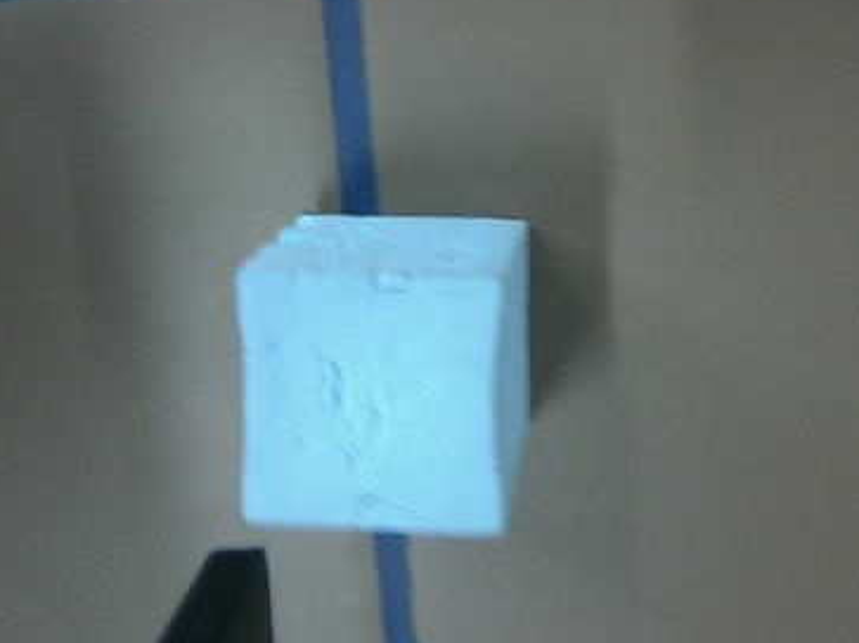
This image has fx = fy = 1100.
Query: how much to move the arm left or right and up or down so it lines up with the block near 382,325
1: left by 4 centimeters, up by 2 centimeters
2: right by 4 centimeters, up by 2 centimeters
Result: 1
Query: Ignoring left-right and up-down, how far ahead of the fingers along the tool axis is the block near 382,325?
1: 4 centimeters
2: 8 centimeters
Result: 2
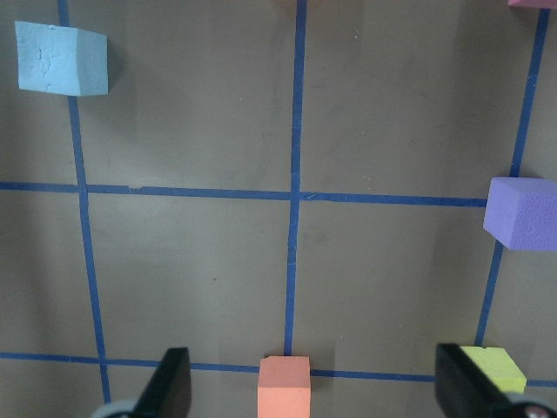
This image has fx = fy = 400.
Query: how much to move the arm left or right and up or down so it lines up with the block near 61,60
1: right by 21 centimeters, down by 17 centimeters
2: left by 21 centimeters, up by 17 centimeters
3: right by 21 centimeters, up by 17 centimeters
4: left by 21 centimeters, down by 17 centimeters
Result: 2
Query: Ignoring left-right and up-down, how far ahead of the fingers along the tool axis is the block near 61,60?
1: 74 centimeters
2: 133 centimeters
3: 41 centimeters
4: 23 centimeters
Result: 4
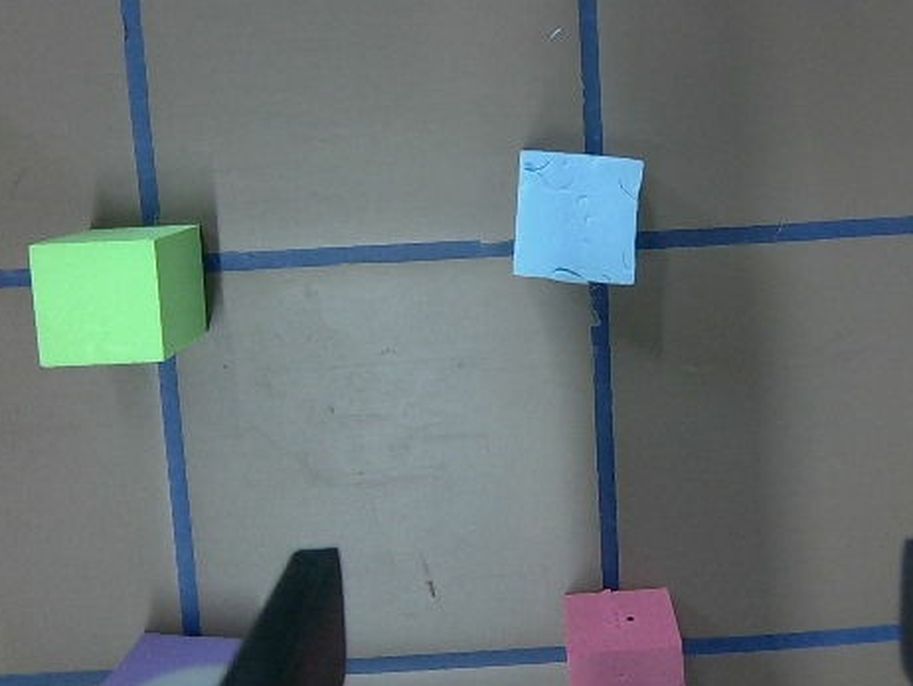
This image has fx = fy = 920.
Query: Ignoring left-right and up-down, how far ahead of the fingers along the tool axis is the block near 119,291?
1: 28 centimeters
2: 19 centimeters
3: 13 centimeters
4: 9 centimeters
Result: 1
